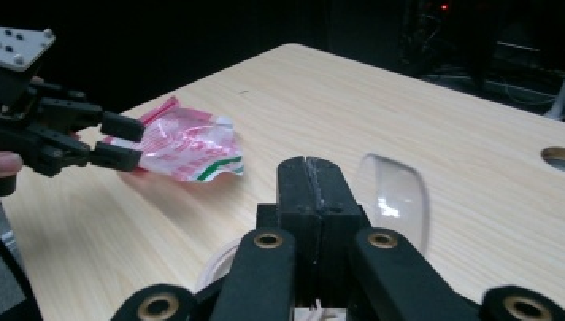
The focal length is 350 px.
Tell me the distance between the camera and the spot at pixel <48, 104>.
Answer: 0.296 m
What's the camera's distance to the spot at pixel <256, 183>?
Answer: 0.410 m
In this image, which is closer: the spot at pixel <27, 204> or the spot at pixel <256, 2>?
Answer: the spot at pixel <27, 204>
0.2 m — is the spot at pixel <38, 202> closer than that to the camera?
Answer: no
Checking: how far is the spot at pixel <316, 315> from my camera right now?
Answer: 0.188 m
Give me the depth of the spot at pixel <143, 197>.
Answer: 0.405 m
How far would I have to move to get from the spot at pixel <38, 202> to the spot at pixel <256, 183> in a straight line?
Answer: 0.268 m
